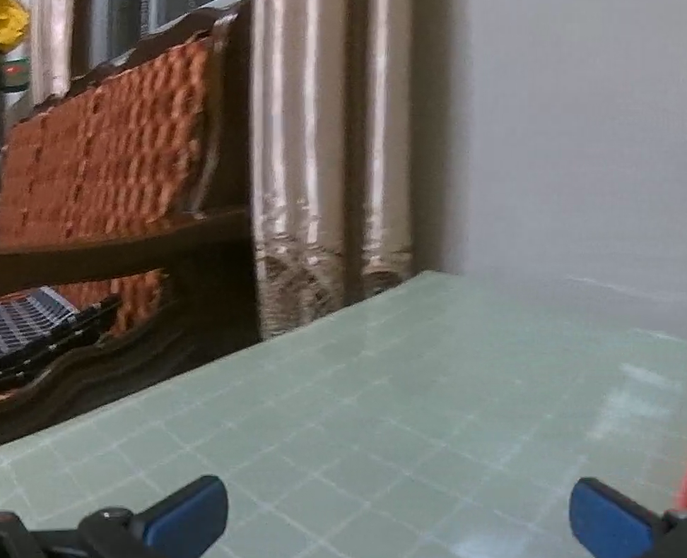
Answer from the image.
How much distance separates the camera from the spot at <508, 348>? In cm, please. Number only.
41.3
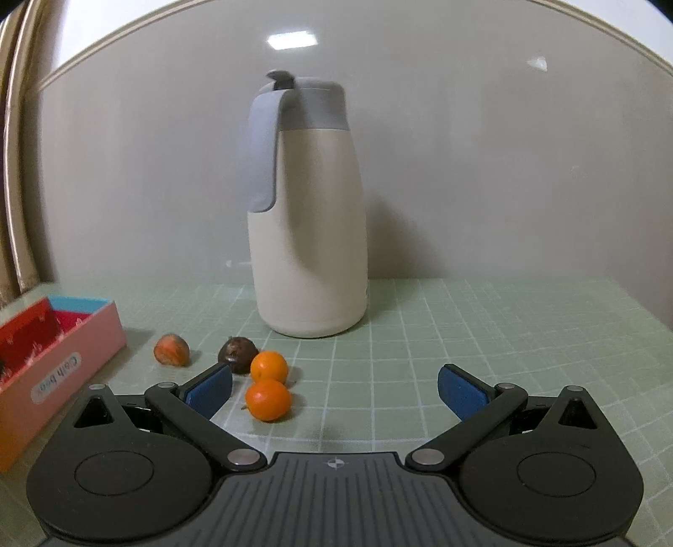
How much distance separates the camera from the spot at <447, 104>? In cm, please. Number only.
39.0
